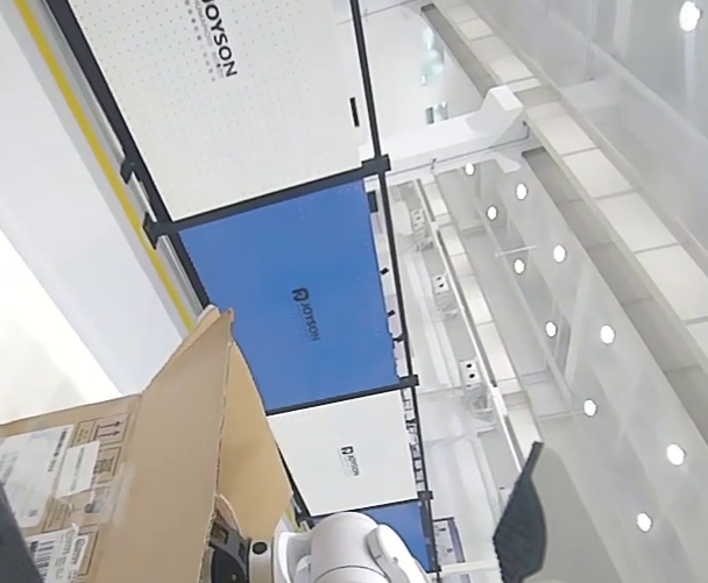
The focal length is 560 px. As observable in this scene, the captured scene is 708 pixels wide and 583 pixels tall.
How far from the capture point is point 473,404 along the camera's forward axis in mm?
7265

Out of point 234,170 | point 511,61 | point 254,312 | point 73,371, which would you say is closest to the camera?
point 73,371

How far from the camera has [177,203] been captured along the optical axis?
267.6cm

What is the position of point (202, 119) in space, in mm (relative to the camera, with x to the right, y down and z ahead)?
(-646, -726, 2486)

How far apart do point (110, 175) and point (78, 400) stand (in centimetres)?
206.3

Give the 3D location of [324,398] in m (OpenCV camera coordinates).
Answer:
(-0.176, 0.682, 3.578)

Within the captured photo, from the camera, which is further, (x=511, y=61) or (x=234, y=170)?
(x=511, y=61)

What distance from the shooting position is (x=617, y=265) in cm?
693.4

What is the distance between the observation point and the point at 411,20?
8.656 m

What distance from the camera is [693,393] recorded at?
600.3 centimetres

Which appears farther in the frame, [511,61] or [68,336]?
[511,61]

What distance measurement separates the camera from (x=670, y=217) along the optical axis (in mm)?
6588

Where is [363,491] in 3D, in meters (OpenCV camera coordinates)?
(0.108, 1.562, 4.267)

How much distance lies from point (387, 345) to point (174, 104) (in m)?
1.733

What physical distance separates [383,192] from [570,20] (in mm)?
5907

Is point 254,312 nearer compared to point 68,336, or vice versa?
point 68,336

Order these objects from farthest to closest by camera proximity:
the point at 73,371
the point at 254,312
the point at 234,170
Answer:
1. the point at 254,312
2. the point at 234,170
3. the point at 73,371

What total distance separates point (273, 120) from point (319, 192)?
1.286 ft

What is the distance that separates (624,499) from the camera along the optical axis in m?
6.528

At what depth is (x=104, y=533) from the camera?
12.11 inches

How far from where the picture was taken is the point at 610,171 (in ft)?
23.255

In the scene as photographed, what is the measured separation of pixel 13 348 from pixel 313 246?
2.423m

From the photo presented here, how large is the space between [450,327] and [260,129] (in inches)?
218.80
